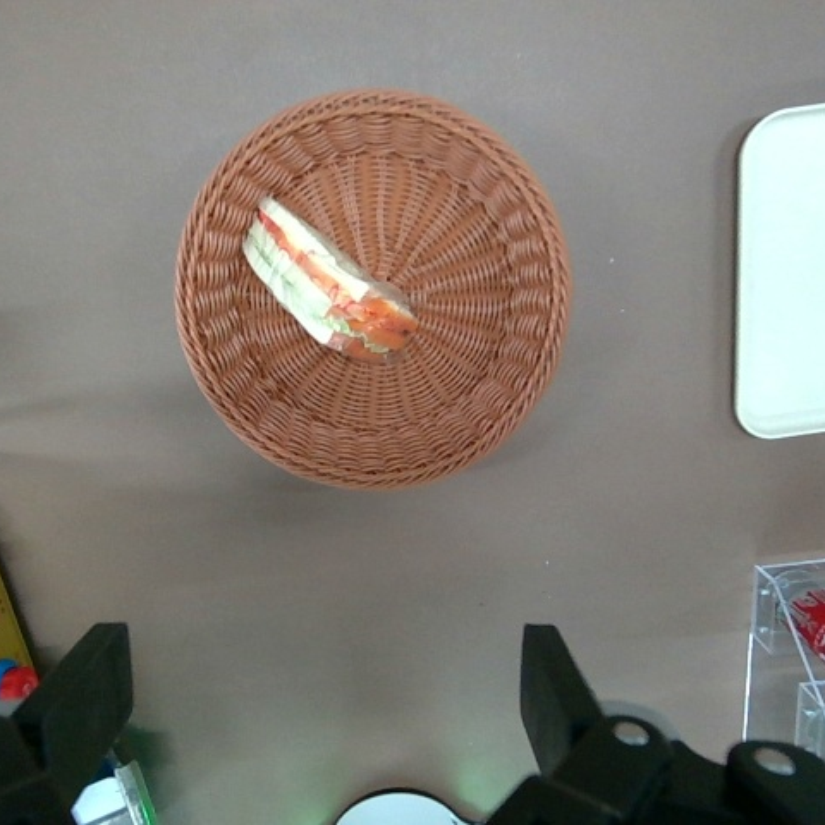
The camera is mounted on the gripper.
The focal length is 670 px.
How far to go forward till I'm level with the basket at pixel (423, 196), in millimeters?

382mm

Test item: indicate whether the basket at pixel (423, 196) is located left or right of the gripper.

right

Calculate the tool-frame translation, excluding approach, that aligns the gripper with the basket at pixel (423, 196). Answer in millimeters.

right 47mm; up 165mm

